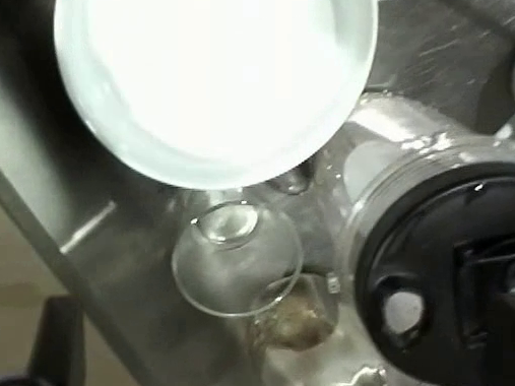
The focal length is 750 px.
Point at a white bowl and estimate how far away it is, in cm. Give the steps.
Position in the image: (214, 2)
Opposite edges: (54, 38), (375, 38)
Size in the image = 375 − 54 = 321 px
Physical size ≈ 16.1 cm
Distance from the camera = focal length × physical size ÷ size in the image = 750 × 16.1 ÷ 321 = 37.6 cm
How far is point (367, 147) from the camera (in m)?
0.357
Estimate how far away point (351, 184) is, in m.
0.345
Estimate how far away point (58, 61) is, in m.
0.387
